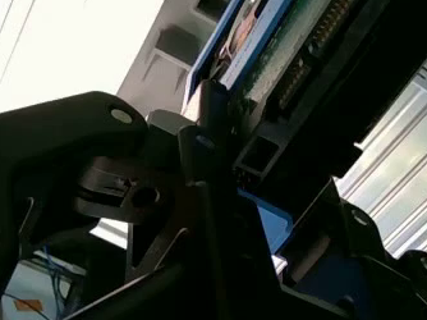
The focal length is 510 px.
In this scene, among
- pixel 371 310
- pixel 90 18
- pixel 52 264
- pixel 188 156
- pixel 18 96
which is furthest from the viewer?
pixel 52 264

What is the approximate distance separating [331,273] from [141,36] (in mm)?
383

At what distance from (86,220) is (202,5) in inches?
12.52

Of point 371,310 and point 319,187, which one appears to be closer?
point 371,310

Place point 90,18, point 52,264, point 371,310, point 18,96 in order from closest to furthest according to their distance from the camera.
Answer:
point 371,310, point 90,18, point 18,96, point 52,264

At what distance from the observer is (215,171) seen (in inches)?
4.32

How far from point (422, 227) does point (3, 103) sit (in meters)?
0.46

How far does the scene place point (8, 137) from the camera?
0.09 m

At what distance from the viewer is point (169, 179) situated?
119mm

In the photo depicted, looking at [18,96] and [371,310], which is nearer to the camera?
[371,310]

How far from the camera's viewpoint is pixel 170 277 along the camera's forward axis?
0.275 ft

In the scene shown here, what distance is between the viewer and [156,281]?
0.08 m

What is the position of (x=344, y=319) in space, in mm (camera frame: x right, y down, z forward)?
(24, 29, 90)

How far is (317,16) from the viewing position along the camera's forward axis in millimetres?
113

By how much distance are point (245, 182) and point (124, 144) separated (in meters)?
0.03

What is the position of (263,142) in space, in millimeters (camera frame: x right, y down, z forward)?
(12, -4, 122)

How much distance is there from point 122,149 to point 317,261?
0.177ft

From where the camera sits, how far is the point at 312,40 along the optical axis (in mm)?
113

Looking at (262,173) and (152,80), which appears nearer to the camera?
(262,173)

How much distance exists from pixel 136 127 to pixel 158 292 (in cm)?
4.5

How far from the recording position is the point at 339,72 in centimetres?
11.2

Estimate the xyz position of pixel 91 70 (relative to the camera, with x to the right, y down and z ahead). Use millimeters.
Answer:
(-114, -83, 477)

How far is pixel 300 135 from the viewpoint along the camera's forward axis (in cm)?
12.0
